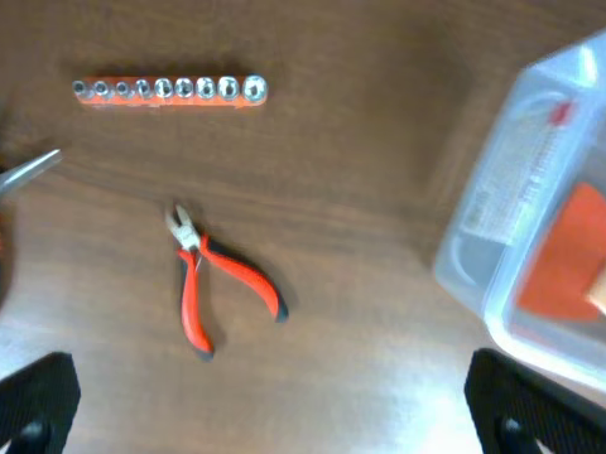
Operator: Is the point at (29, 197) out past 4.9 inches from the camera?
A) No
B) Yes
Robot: B)
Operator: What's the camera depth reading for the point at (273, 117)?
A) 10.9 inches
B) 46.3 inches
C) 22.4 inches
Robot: A)
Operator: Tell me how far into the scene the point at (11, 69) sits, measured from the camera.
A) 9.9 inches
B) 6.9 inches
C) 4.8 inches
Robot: A)
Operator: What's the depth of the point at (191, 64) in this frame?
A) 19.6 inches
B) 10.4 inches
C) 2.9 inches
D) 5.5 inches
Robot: B)
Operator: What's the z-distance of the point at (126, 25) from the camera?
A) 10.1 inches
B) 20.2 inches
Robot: A)
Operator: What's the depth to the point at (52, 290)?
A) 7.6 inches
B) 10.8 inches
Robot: B)
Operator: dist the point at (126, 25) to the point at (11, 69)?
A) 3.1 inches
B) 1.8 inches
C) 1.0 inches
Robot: A)
